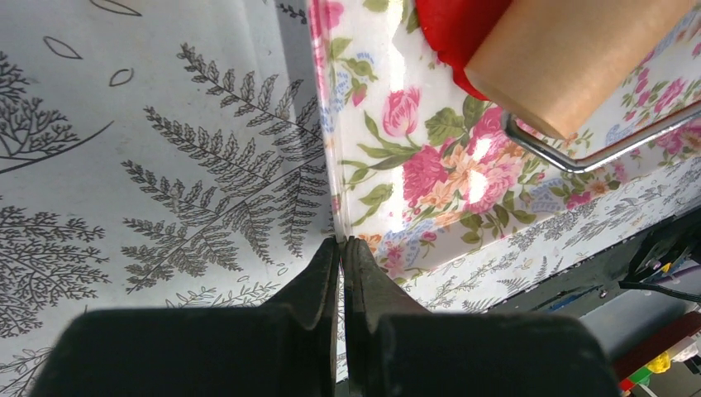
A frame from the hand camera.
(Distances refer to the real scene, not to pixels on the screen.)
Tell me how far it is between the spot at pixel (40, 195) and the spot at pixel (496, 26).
0.142 meters
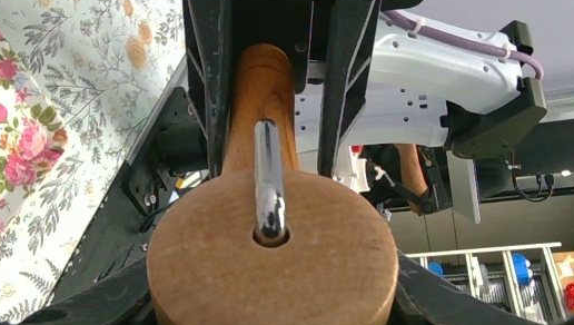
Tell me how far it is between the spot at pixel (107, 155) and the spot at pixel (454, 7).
0.579 meters
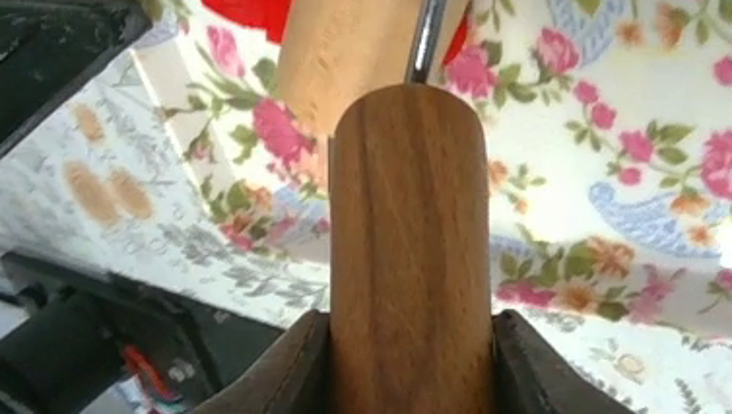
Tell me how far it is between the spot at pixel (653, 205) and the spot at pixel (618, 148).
0.018 meters
